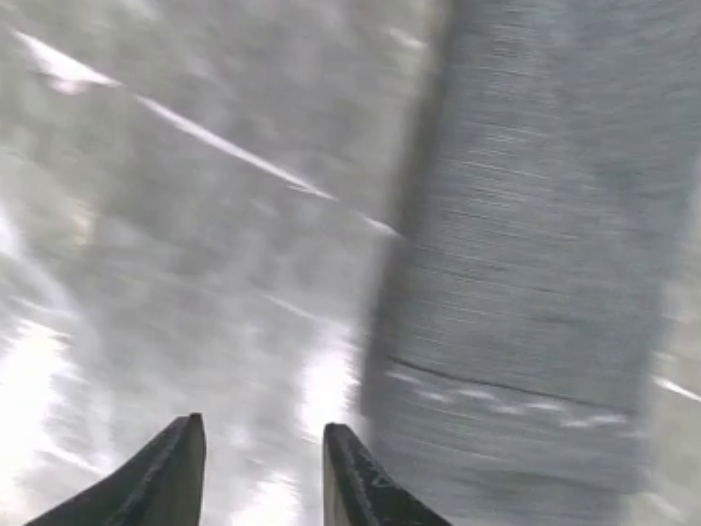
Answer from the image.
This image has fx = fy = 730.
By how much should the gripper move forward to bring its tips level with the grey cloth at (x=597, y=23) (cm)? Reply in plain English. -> The approach depth from the fingertips to the grey cloth at (x=597, y=23) is about 14.7 centimeters.
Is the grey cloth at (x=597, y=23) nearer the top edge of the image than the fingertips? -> Yes.
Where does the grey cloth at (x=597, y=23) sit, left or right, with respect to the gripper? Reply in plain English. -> To center on the grey cloth at (x=597, y=23), the arm must translate right.
